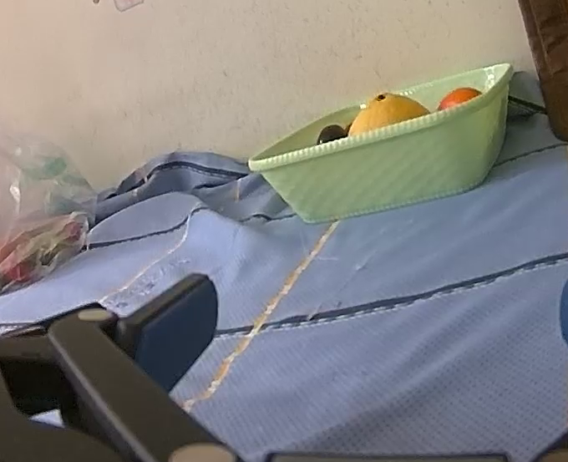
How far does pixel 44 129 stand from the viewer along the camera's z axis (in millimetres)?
667

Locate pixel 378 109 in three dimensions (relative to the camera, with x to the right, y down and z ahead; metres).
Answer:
(0.063, -0.081, 0.411)

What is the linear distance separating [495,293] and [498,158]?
184 millimetres

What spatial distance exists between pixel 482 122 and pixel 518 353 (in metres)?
0.189

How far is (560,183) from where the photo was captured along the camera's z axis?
31.5 centimetres

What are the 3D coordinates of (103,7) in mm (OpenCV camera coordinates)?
(-186, -214, 577)

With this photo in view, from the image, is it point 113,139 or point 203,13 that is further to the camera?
point 113,139

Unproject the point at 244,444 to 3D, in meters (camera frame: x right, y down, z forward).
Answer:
(-0.016, 0.079, 0.222)

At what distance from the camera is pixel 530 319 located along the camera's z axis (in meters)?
0.219

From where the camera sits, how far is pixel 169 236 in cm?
53.2

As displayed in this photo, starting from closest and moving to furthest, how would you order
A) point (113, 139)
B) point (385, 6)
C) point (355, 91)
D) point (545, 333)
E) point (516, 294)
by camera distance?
1. point (545, 333)
2. point (516, 294)
3. point (385, 6)
4. point (355, 91)
5. point (113, 139)

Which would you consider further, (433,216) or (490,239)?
(433,216)

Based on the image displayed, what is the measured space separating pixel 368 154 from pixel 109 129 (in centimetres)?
36.1

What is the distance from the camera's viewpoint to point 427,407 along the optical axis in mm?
201

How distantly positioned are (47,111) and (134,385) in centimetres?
64.3

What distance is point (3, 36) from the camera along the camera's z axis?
632 mm

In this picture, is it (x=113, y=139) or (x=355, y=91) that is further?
(x=113, y=139)

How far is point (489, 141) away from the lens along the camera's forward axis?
1.197 ft

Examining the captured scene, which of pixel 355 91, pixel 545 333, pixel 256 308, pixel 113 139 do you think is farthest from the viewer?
pixel 113 139

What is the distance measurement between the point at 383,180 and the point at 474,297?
0.143 m

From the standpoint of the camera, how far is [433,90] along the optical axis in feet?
1.633

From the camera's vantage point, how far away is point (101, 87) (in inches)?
24.33

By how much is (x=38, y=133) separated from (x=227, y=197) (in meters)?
0.267
